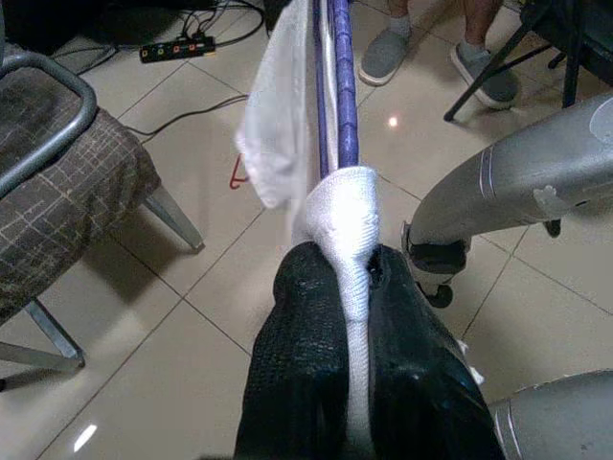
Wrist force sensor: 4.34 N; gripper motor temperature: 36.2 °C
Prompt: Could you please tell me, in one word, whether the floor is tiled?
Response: Yes

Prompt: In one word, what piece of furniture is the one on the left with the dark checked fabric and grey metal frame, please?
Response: Chair

Prompt: How far is pixel x=367, y=317 from where the picture was taken? In centimeters, please. Leave out the unit.
Response: 6.8

Prompt: What's the depth of pixel x=228, y=41 in this frame? In centimeters, please. Leave out the unit.
Response: 126.7

Prompt: What's the camera depth reading for the white cloth @ x=347, y=220? In centimeters, please. Leave out the unit.
Response: 7.2

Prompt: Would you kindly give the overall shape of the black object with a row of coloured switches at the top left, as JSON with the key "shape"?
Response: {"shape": "rectangular"}

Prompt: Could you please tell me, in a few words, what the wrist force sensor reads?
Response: It reads 4.34 N.

